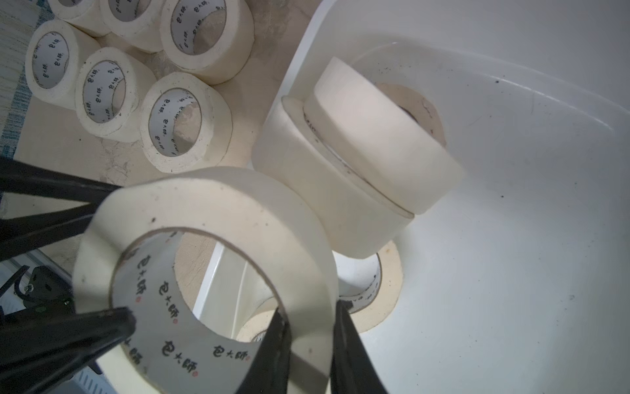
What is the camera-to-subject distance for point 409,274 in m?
0.241

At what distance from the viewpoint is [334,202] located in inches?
4.93

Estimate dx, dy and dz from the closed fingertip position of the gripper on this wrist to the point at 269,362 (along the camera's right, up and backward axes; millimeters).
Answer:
(-13, 5, 30)

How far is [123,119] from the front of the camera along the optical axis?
0.299m

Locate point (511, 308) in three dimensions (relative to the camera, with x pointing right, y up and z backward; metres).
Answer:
(0.198, -0.104, -0.218)

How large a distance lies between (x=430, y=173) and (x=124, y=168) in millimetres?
423

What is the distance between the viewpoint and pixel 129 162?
344 millimetres

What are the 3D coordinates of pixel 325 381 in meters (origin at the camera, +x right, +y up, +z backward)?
(0.005, -0.061, -0.077)

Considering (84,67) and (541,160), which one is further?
(84,67)

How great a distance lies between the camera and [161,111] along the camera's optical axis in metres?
0.301

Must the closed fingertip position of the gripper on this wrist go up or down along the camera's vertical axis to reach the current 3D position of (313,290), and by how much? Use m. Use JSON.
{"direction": "up", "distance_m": 0.020}

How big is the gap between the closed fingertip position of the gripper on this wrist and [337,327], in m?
0.019

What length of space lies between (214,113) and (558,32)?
0.326 meters

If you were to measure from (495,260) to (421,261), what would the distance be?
0.069 m

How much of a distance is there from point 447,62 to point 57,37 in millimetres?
555

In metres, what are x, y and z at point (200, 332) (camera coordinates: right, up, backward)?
(-0.062, -0.072, -0.124)

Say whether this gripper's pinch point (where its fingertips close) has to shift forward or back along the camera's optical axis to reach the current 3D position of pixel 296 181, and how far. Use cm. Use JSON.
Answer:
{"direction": "forward", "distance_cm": 3.5}

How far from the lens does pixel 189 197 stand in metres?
0.076

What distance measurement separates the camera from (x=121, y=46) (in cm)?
35.0

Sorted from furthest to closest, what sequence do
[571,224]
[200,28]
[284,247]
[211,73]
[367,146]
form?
[200,28], [211,73], [571,224], [367,146], [284,247]

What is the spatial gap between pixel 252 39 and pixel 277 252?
0.992 ft

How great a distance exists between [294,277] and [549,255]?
27.2 cm

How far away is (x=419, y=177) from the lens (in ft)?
0.401

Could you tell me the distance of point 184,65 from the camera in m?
0.278

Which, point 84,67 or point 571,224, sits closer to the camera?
point 571,224

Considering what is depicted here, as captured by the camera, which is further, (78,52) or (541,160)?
(78,52)

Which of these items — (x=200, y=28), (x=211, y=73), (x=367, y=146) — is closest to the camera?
(x=367, y=146)
